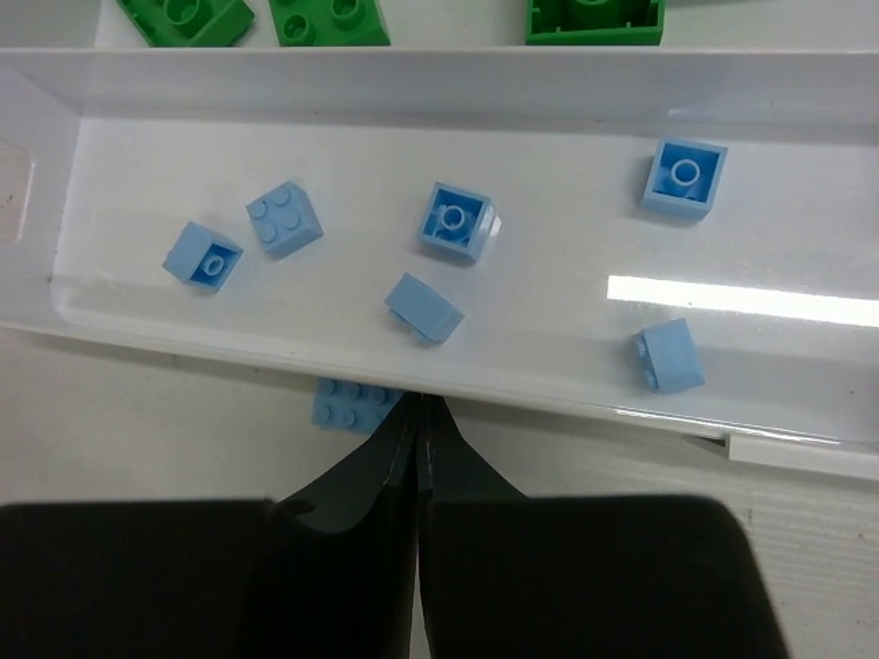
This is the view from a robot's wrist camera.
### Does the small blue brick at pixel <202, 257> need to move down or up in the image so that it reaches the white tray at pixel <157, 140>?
up

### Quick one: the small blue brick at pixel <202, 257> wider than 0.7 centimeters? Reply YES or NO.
YES.

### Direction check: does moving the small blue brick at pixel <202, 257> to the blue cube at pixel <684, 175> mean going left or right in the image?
right

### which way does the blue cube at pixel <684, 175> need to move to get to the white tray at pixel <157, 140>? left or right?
left

